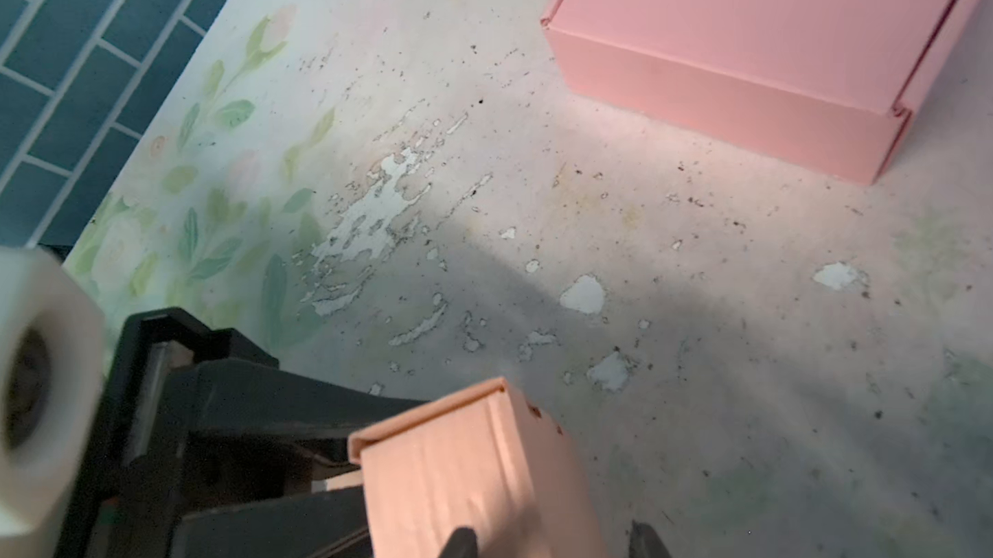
After a quarter turn to the right, which edge would the pink box at (763, 4) be closer to, the top or bottom?
=> bottom
If the pink box at (763, 4) were nudged toward the picture's centre line, which way would it travel, left or right?
=> left
